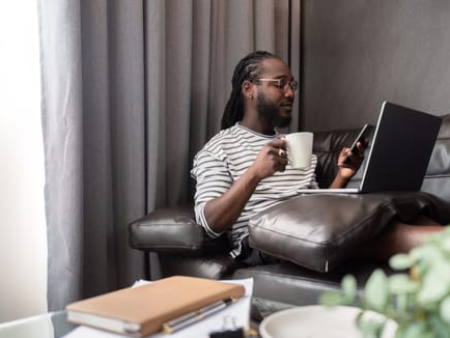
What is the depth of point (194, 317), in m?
0.662
